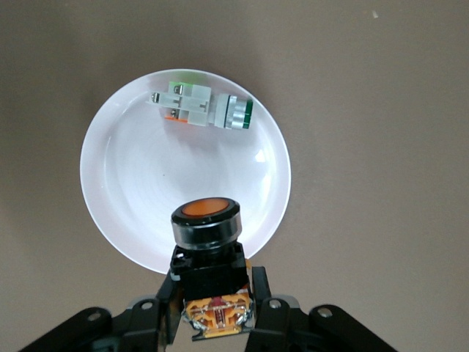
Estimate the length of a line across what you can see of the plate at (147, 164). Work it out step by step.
Physical size ≈ 18.3 cm
Edges: (82, 187), (286, 148)
Apparent size = sqrt((286 - 82)^2 + (187 - 148)^2) = 208 px
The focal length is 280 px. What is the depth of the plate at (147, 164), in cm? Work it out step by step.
Distance from the camera = focal length * physical size / apparent size = 280 * 18.3 / 208 = 24.6 cm
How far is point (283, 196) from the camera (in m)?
0.25
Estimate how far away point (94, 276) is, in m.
0.29
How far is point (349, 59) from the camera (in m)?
0.24
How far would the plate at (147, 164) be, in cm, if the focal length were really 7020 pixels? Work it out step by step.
Distance from the camera = focal length * physical size / apparent size = 7020 * 18.3 / 208 = 617.6 cm
